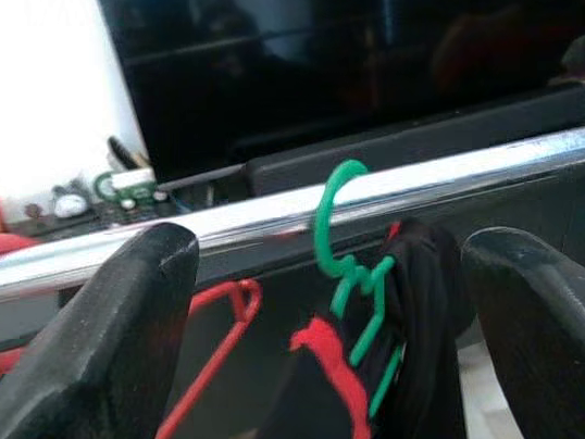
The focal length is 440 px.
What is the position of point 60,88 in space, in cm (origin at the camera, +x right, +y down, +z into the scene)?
(-44.2, -25.0, 83.9)

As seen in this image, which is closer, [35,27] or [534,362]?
[534,362]

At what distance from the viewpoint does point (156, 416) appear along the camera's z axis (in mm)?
77

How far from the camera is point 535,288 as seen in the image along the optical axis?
0.071m

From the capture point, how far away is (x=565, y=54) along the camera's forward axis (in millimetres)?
926

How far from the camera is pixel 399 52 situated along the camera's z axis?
832 mm

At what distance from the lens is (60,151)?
0.886 metres

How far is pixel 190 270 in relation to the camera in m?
0.095

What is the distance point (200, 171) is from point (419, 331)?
0.632m

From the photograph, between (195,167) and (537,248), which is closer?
(537,248)

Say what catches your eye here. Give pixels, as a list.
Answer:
- green hanger (355,267)

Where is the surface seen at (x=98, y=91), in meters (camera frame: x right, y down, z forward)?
(-0.377, -0.249, 0.855)

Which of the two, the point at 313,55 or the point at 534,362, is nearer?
the point at 534,362

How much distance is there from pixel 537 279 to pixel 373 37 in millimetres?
829

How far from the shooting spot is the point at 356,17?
79.9 cm

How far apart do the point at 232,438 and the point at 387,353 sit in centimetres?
59.8

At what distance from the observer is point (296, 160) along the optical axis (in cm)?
76.1

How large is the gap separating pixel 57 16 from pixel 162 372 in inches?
35.55
